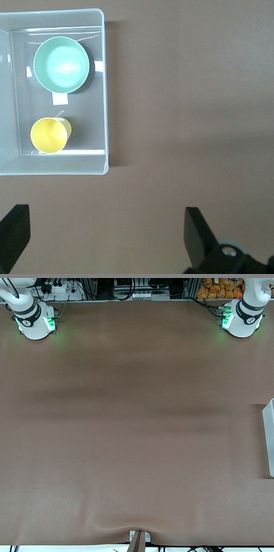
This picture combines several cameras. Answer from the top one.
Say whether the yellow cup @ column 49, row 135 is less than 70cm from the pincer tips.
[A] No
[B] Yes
B
